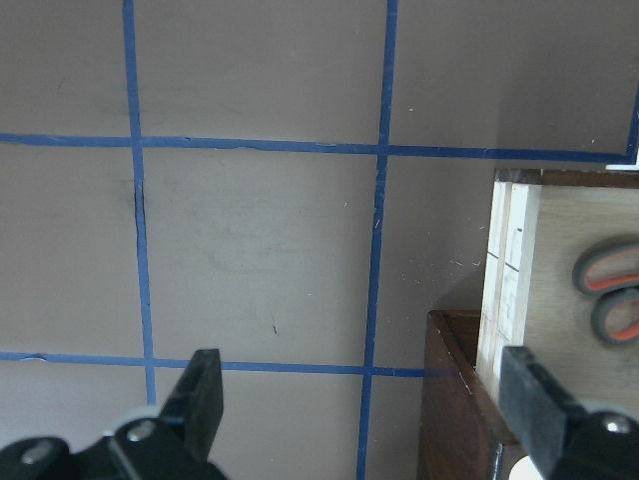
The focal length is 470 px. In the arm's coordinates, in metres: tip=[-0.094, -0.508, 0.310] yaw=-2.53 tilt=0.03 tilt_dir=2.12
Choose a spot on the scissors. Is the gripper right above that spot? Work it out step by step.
Scissors: pixel (604, 272)
Spot straight below the gripper: (346, 205)
Gap right in the picture ≈ 0.188 m
Gap up in the picture ≈ -0.032 m
Picture right, in the arm's axes = (cos(yaw), sin(yaw)) = (cos(-2.53), sin(-2.53)) = (-0.819, -0.574)
Picture up, in the arm's axes = (-sin(yaw), cos(yaw)) = (0.574, -0.819)
Move = gap right × picture right + gap up × picture up = 0.188 × (-0.819, -0.574) + (-0.032) × (0.574, -0.819) = (-0.172, -0.082) m
Target = tip + move = (-0.094, -0.508) + (-0.172, -0.082) = (-0.266, -0.590) m
Distance to move = √((-0.172)² + (-0.082)²) = 0.191 m
Lined up (within 0.02 m)? 0.191 ≥ 0.02, so no
